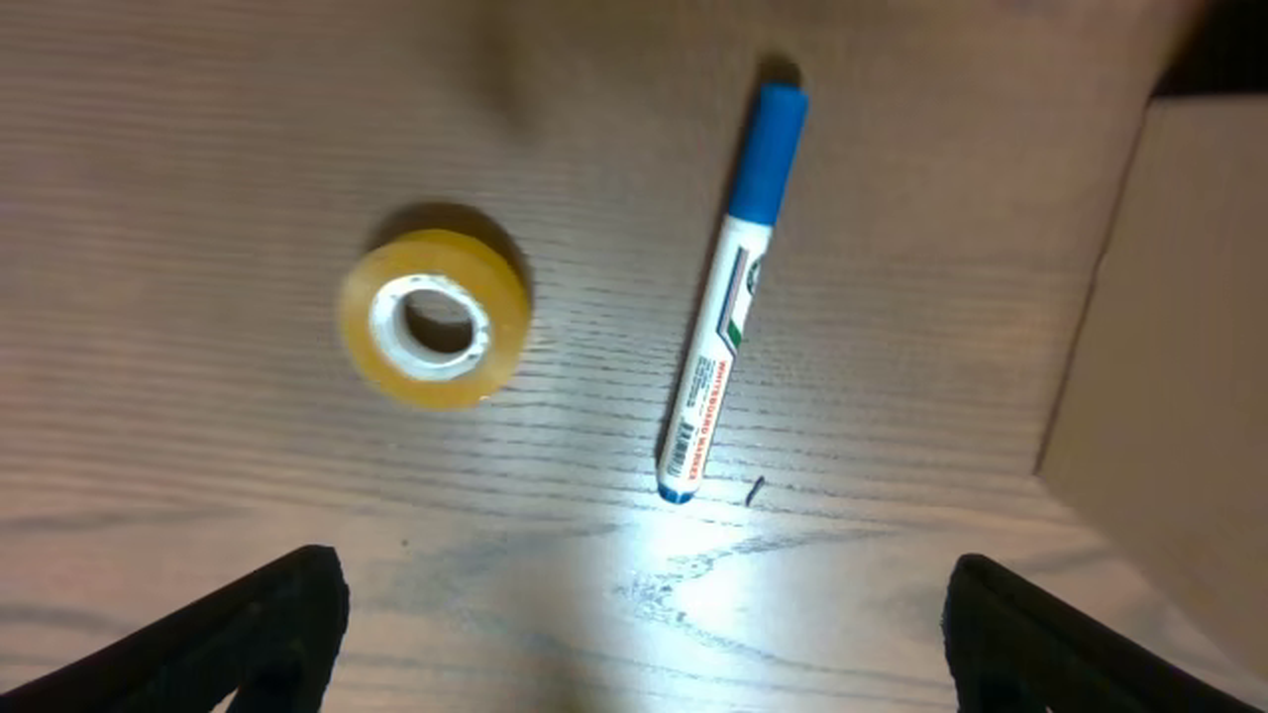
Does hugging the right side of the frame give more or less clearance from the tape roll than hugging the left side?
=> more
Is less or more of the tape roll found on the photo's left half than on its right half?
=> more
